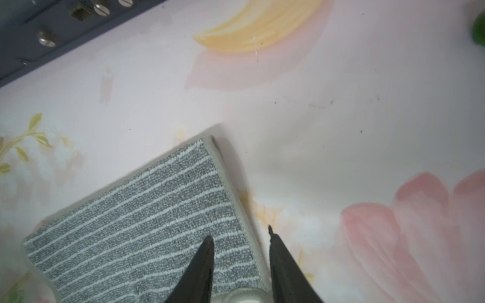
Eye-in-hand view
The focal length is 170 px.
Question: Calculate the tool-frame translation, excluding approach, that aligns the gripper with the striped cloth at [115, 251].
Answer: The in-plane displacement from the gripper axis to the striped cloth at [115, 251] amounts to 13.3 centimetres left and 8.2 centimetres down.

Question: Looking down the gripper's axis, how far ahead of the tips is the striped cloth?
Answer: Counting only the direction the gripper points, the striped cloth is ahead of the jaw tips by 5.1 centimetres.

